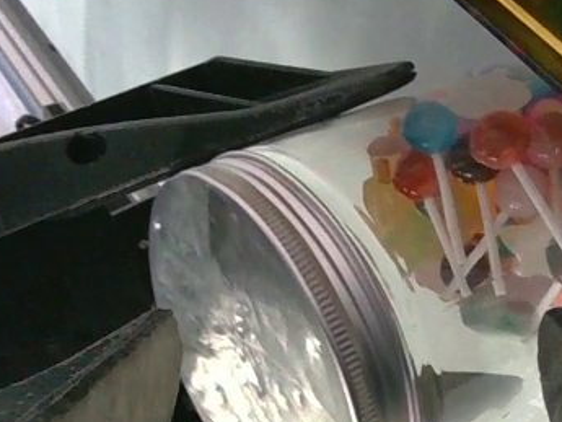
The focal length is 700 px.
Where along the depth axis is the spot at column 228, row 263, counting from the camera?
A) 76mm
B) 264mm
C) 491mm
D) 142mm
D)
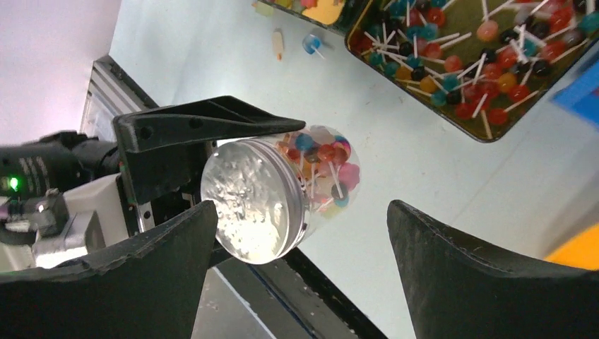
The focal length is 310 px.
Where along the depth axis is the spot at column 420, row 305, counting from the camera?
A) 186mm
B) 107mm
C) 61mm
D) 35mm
B)
